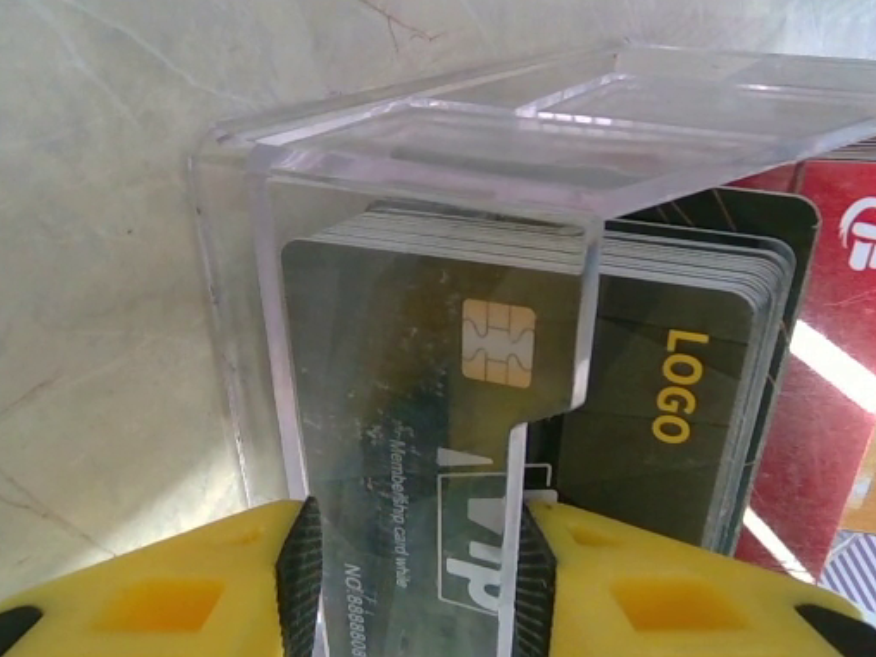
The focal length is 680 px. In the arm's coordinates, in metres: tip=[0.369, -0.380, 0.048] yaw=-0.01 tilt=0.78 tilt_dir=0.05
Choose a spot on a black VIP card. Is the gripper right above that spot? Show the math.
Black VIP card: at (425, 354)
Going straight down, the gripper lands at: (415, 536)
Error right in the image ≈ 0.001 m
Error up in the image ≈ 0.030 m
Image right, in the arm's axes = (cos(yaw), sin(yaw)) = (cos(-0.01), sin(-0.01)) = (1.000, -0.010)
Image up, in the arm's axes = (-sin(yaw), cos(yaw)) = (0.010, 1.000)
Move = error right · image right + error up · image up = 0.001 · (1.000, -0.010) + 0.030 · (0.010, 1.000) = (0.001, 0.030) m
Target = tip + move = (0.369, -0.380) + (0.001, 0.030) = (0.370, -0.350) m
Distance to move = √(0.001² + 0.030²) = 0.030 m
Lined up (within 0.02 m)? 0.030 ≥ 0.02, so no
